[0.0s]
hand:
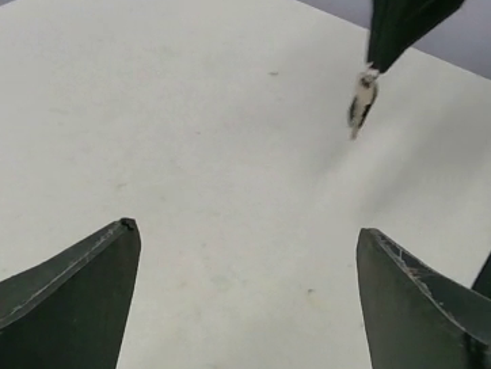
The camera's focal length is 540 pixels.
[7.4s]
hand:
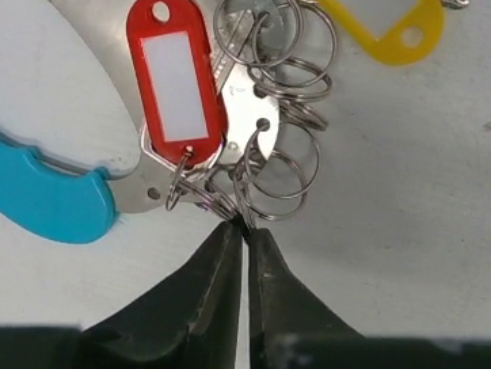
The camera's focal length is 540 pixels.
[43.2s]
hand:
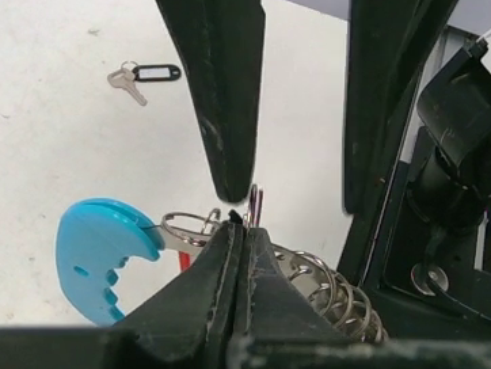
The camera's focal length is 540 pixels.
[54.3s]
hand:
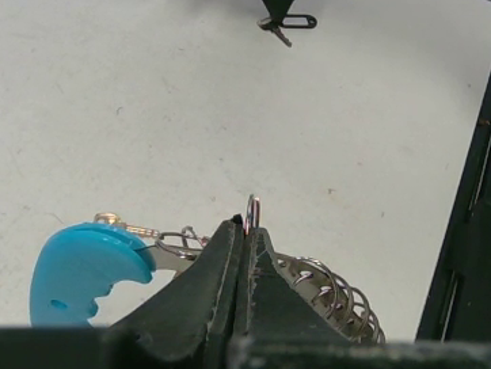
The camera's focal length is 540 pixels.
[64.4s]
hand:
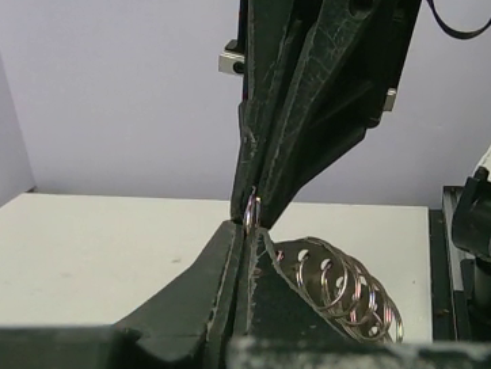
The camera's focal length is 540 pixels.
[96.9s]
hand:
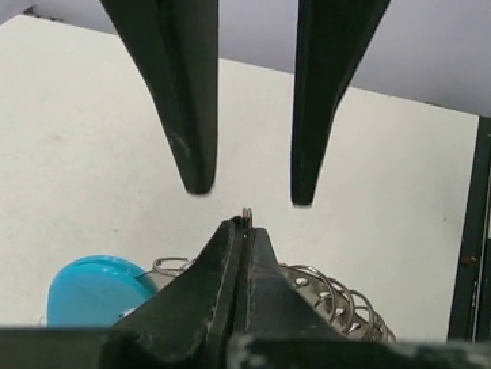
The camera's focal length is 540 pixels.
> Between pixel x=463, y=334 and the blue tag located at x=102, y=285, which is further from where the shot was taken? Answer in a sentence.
Comparing how far the blue tag located at x=102, y=285 and pixel x=463, y=334 are from the camera, the farther is pixel x=463, y=334.
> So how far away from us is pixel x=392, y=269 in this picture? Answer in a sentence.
From where the picture was taken, pixel x=392, y=269 is about 48.2 cm away.
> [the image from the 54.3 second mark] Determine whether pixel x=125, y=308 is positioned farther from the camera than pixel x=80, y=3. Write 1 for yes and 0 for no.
0
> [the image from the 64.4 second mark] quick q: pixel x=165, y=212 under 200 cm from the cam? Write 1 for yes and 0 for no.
1
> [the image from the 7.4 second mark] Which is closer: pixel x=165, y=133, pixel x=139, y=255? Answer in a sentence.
Out of pixel x=165, y=133 and pixel x=139, y=255, closest to the camera is pixel x=165, y=133.
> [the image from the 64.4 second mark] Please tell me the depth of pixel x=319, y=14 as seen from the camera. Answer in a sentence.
Relative to the camera, pixel x=319, y=14 sits at a depth of 18.2 cm.
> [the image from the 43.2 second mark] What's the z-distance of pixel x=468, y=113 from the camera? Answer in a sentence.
The distance between the lens and pixel x=468, y=113 is 34.7 cm.
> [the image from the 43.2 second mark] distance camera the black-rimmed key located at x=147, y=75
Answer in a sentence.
From the lens, the black-rimmed key located at x=147, y=75 is about 52.9 cm away.
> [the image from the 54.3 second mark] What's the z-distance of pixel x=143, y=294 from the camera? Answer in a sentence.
Measured from the camera, pixel x=143, y=294 is 39.8 cm away.
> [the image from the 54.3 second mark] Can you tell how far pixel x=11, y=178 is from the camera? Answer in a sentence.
The camera sees pixel x=11, y=178 at a depth of 44.2 cm.
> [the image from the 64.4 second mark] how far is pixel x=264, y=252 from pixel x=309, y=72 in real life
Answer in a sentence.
The real-world distance between pixel x=309, y=72 and pixel x=264, y=252 is approximately 8.0 cm.
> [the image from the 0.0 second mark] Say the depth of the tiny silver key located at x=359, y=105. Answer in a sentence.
The depth of the tiny silver key located at x=359, y=105 is 39.4 cm.
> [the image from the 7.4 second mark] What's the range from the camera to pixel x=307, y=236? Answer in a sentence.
In camera coordinates, pixel x=307, y=236 has a depth of 16.9 cm.
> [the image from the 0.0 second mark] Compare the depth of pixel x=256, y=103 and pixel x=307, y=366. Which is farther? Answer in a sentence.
Measured from the camera, the farther of pixel x=256, y=103 and pixel x=307, y=366 is pixel x=256, y=103.
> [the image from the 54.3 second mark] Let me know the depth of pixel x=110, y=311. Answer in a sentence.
The camera's distance to pixel x=110, y=311 comes out to 38.6 cm.
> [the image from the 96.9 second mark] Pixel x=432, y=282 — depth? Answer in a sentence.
Pixel x=432, y=282 is at a depth of 47.1 cm.
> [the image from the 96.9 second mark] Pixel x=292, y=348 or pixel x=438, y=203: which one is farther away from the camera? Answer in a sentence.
Checking pixel x=292, y=348 against pixel x=438, y=203, the farther from the camera turns out to be pixel x=438, y=203.
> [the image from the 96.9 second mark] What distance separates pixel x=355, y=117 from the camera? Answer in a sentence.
The picture puts pixel x=355, y=117 at a depth of 64.6 cm.
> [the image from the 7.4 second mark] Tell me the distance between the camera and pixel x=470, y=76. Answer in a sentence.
The z-distance from the camera to pixel x=470, y=76 is 13.9 cm.
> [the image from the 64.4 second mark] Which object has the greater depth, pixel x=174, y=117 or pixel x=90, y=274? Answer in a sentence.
Of pixel x=174, y=117 and pixel x=90, y=274, the one sitting further away is pixel x=174, y=117.
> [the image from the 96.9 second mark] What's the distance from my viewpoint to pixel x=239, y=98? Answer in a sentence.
Looking through the camera, pixel x=239, y=98 is about 67.3 cm away.
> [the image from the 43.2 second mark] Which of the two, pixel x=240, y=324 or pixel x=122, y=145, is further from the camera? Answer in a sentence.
Of pixel x=240, y=324 and pixel x=122, y=145, the more remote from the camera is pixel x=122, y=145.
